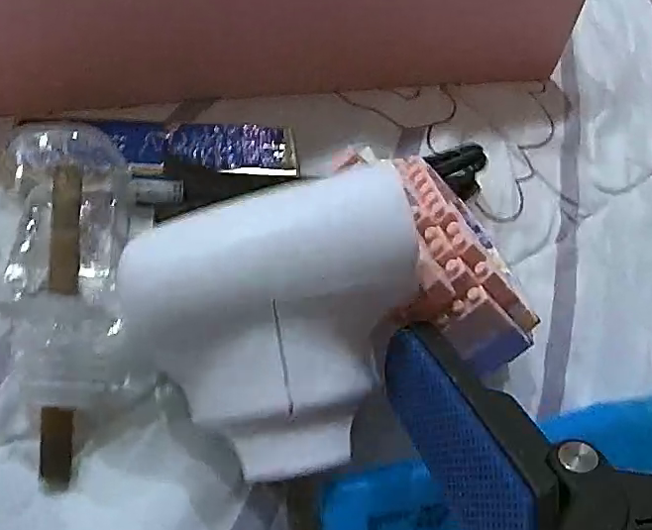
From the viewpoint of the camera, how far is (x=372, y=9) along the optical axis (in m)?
0.178

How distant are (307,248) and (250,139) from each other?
0.234 ft

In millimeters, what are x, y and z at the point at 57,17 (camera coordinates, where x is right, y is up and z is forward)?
(-71, 68, 145)

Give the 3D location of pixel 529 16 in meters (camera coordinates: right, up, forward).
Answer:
(0.079, 0.083, 0.200)

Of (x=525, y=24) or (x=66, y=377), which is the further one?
(x=525, y=24)

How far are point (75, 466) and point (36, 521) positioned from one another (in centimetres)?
1.5

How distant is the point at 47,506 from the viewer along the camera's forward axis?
0.361 ft

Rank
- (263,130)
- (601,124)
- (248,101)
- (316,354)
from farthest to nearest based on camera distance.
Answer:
1. (601,124)
2. (248,101)
3. (263,130)
4. (316,354)

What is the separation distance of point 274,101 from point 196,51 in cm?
3.2

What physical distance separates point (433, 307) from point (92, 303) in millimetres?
67

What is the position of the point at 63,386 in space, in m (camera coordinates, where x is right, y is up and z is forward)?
(-0.051, -0.026, 0.115)

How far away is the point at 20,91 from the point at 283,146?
8.2 cm

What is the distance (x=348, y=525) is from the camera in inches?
4.49

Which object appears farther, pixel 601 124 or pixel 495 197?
pixel 601 124

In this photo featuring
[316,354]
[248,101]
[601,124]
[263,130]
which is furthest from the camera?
[601,124]

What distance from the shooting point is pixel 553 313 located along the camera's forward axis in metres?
0.166

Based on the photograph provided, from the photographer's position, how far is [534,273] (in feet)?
0.566

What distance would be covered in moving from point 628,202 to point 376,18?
10.9 centimetres

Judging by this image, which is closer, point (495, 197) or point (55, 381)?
point (55, 381)

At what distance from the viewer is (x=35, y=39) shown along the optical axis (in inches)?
5.83

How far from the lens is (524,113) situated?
0.693ft

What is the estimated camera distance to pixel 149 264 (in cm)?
10.3

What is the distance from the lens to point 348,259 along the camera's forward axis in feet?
0.334
